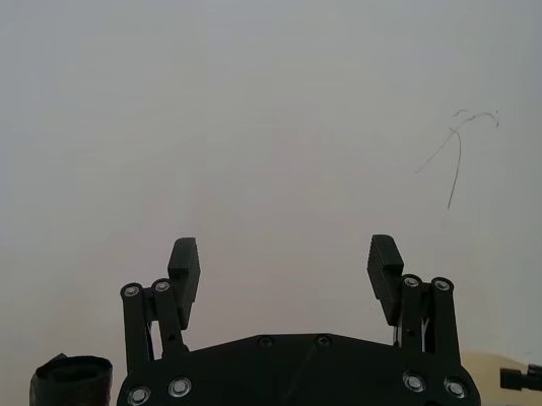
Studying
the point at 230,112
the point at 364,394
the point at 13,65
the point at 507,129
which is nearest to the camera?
the point at 364,394

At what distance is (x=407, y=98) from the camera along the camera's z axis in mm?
493

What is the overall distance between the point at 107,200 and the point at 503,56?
55.1 cm

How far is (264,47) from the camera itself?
0.393 meters

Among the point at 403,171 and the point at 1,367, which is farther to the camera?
the point at 403,171

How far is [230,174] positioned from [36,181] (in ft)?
0.552

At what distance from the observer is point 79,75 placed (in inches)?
12.46

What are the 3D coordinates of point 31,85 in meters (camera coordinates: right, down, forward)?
(-0.181, -0.088, 0.302)

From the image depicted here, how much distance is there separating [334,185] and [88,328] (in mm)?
292

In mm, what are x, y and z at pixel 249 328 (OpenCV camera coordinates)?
(-23, 133, 420)

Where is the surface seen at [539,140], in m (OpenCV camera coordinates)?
(0.427, -0.099, 0.633)

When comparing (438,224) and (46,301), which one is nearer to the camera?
(46,301)

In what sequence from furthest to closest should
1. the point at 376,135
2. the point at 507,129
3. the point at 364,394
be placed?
the point at 507,129, the point at 376,135, the point at 364,394

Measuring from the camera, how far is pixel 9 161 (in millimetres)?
299

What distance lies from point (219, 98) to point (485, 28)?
390 millimetres

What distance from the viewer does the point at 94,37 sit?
0.318 m

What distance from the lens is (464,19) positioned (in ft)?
1.683

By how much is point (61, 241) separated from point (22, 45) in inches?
5.90

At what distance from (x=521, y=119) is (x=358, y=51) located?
323 millimetres

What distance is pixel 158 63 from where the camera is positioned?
34.6cm

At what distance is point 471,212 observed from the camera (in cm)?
59.6

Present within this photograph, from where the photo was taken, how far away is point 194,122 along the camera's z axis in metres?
0.370
